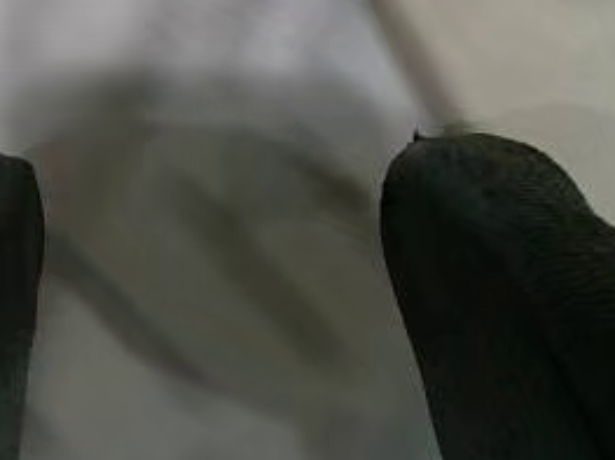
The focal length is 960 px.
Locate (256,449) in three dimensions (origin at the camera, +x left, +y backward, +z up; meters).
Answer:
(0.006, -0.114, -0.025)

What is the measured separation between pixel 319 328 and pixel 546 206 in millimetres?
38

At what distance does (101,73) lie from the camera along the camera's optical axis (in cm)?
10.7

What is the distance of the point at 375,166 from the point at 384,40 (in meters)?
0.015

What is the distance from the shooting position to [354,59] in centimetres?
11.4

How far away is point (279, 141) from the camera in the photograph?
0.371 ft

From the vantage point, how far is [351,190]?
0.116m

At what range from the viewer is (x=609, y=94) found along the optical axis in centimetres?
11.5

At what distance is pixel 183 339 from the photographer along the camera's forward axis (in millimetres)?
112

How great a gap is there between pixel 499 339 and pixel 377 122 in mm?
43

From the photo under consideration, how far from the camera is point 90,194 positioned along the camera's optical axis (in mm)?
109

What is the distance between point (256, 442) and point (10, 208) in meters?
0.043

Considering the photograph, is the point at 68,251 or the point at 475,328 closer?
the point at 475,328

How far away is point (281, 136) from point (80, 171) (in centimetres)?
2.4

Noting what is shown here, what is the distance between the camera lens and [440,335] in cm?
9.3

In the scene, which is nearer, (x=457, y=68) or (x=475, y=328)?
(x=475, y=328)

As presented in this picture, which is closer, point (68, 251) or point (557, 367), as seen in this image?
point (557, 367)

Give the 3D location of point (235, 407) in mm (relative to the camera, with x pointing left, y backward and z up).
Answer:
(9, -113, -20)

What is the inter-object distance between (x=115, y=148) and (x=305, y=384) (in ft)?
0.116

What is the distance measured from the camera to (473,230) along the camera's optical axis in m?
0.087

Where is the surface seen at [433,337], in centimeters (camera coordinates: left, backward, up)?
(-1.2, -9.6, -1.0)
